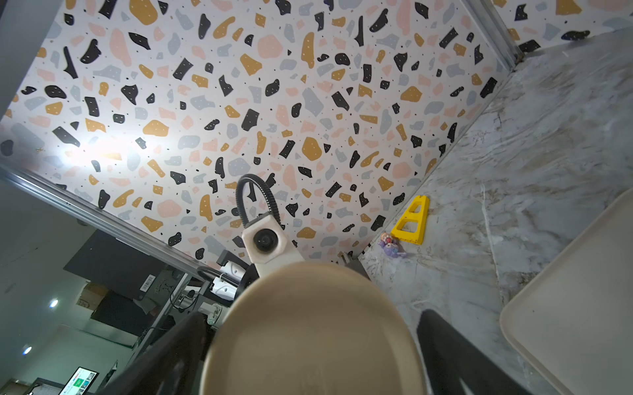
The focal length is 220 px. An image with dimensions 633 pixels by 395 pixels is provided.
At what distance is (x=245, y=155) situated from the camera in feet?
2.071

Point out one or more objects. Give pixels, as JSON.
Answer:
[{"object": "round beige lid", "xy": [308, 328]}]

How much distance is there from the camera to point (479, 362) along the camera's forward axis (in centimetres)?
6.5

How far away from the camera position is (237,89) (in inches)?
22.97

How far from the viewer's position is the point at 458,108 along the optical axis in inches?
26.28

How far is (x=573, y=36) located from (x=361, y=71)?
1.539 ft

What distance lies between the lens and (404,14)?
577mm

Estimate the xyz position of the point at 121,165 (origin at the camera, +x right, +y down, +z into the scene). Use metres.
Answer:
(-0.505, -0.076, 0.586)

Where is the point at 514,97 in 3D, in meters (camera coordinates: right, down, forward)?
(0.495, -0.224, 0.540)

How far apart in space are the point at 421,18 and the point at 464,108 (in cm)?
27.1

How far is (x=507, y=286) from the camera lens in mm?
351

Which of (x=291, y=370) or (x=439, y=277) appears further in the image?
(x=439, y=277)

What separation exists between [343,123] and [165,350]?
63.6cm

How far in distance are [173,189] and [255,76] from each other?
371 millimetres

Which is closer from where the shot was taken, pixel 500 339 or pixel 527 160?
pixel 500 339

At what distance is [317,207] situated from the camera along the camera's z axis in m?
0.707

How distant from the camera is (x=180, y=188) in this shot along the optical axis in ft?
2.060

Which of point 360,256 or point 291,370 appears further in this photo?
point 360,256
